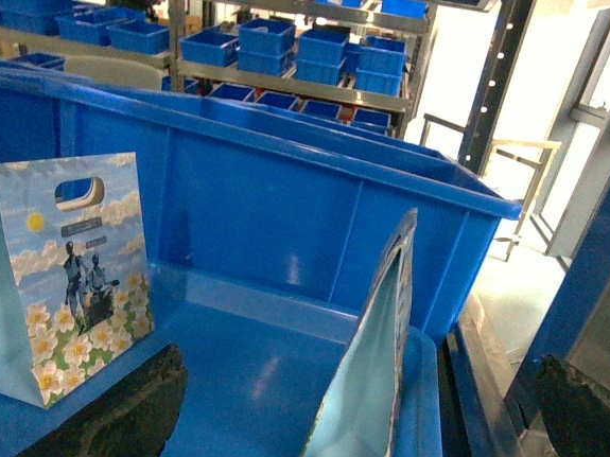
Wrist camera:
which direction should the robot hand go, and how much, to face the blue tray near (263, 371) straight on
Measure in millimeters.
You'd go 61 mm left and 189 mm down.
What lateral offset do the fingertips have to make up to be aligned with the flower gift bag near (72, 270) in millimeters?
Approximately 182 mm left.
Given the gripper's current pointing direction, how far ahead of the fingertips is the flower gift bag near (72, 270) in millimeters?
Looks like 168 mm.
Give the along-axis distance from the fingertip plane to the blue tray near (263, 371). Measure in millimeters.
186 mm forward.
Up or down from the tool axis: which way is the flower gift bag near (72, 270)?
Move the gripper down.
